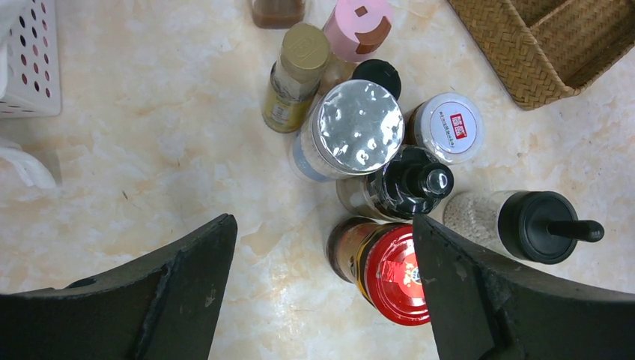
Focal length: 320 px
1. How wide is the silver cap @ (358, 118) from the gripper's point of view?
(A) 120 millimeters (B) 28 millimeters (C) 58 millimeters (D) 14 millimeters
(C) 58 millimeters
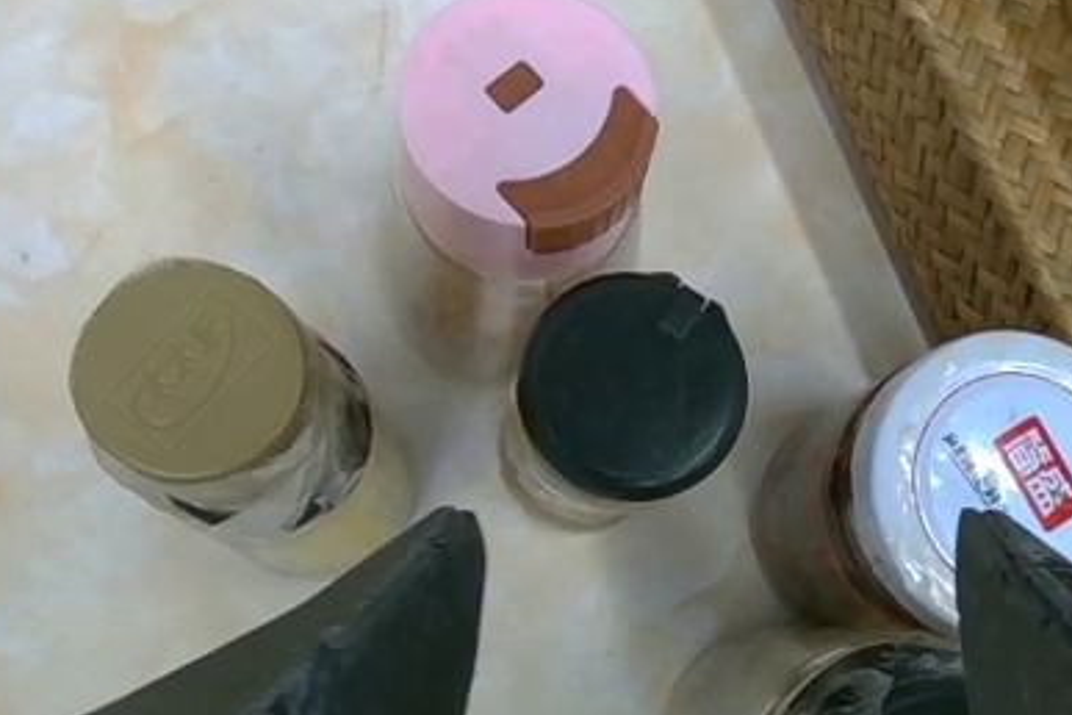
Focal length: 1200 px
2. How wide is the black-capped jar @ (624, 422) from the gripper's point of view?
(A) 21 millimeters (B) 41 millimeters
(B) 41 millimeters
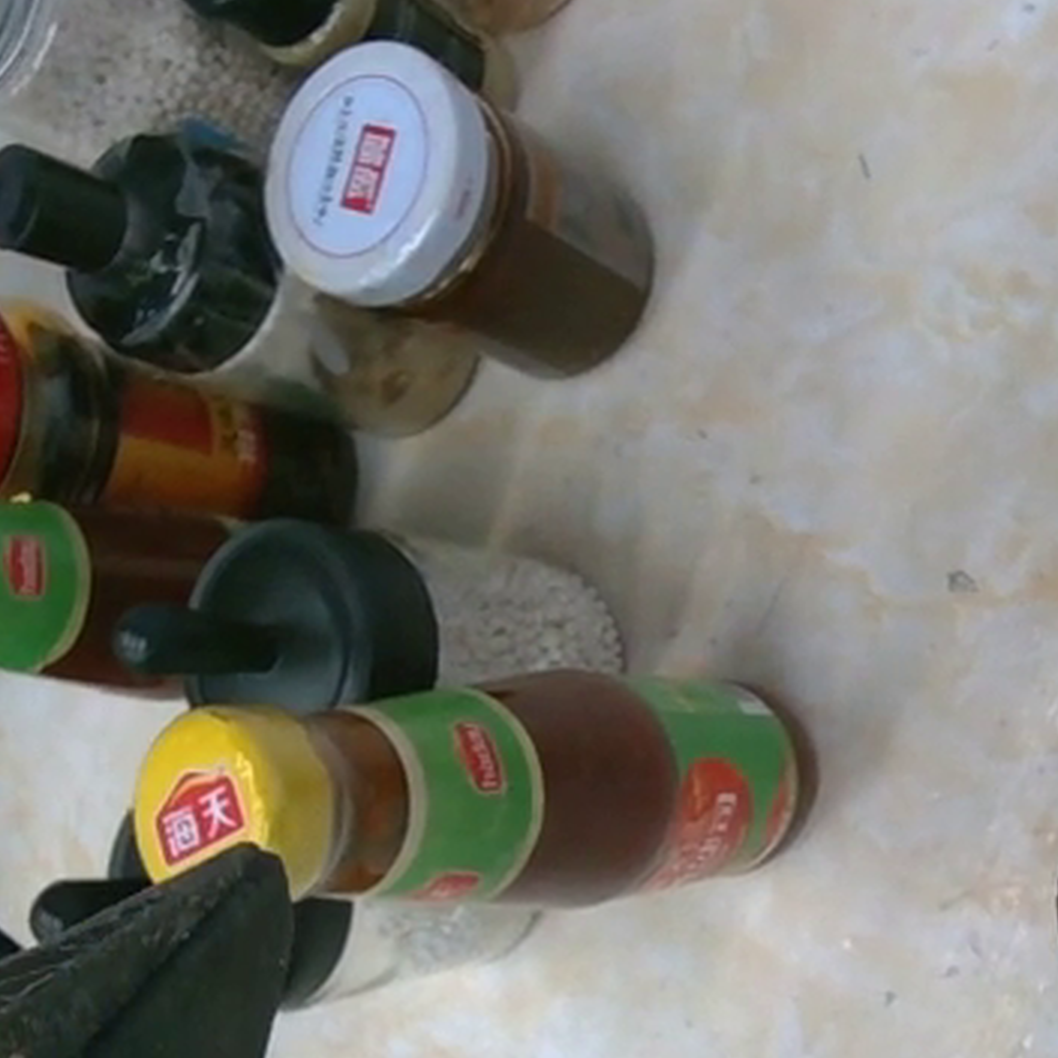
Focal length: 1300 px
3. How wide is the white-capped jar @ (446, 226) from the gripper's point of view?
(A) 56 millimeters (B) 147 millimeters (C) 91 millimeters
(A) 56 millimeters
